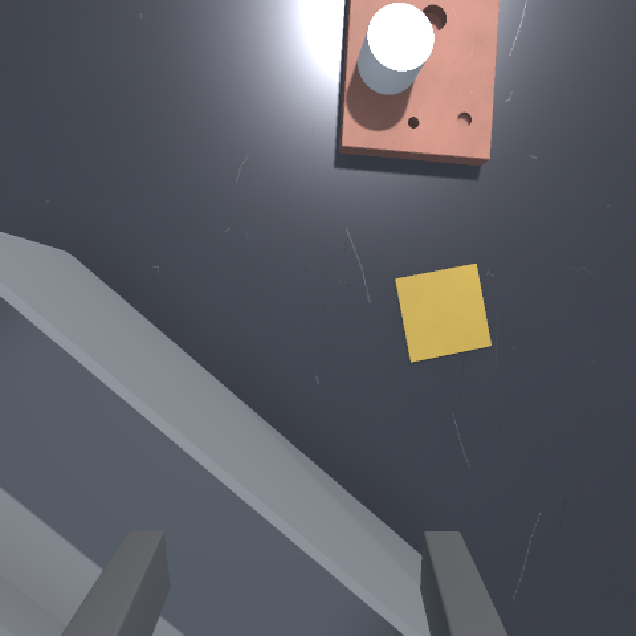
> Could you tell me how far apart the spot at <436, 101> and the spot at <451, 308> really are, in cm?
13
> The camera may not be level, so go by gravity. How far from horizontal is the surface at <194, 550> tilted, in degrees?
0
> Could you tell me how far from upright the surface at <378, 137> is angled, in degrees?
90
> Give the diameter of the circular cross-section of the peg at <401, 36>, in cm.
4
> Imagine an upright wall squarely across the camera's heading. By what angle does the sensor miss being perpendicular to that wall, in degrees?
5
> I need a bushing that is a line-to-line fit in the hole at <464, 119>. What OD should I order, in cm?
1
